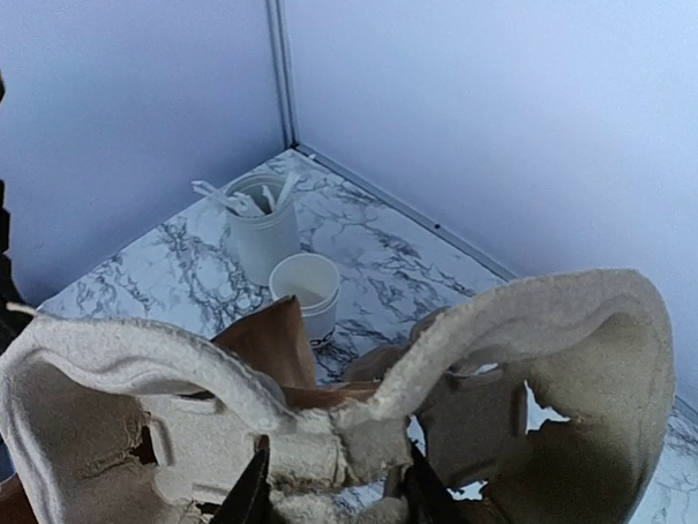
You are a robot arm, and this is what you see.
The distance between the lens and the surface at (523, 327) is 3 inches.
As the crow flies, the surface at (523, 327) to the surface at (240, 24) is 33 inches.
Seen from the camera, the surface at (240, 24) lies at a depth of 27 inches.
